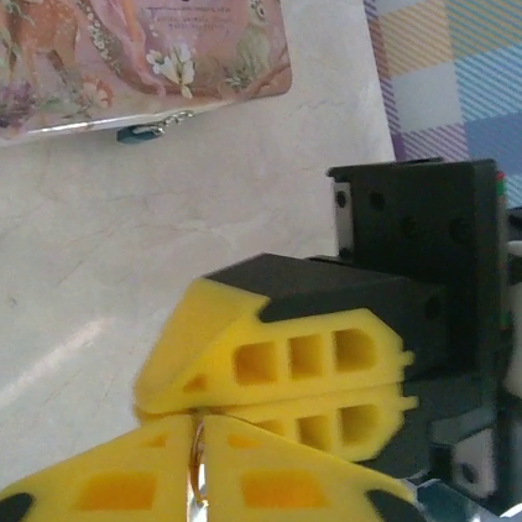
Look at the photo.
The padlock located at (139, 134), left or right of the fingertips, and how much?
My estimate is 4 centimetres to the left.
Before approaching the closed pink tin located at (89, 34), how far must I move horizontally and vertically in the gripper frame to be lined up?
Go 5 centimetres to the left and 7 centimetres up.
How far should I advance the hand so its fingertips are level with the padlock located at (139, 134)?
26 centimetres.
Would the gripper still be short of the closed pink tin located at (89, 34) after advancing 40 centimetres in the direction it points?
no
